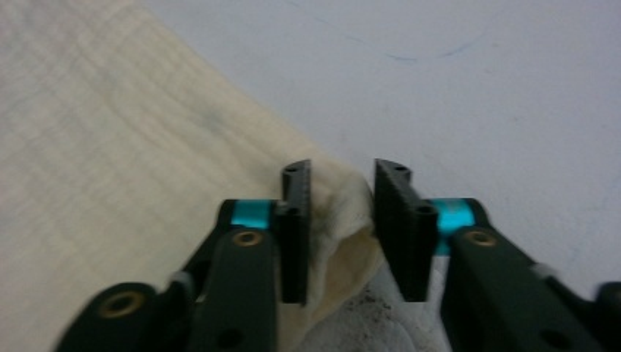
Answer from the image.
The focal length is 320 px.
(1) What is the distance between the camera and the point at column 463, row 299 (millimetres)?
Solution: Roughly 61 millimetres.
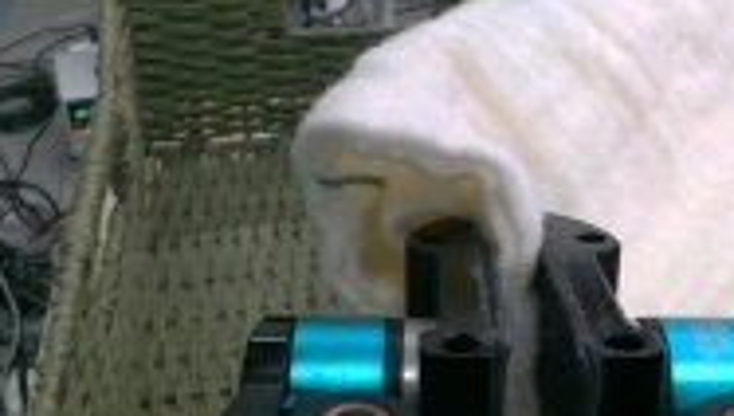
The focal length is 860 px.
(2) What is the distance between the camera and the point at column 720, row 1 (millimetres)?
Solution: Roughly 176 millimetres.
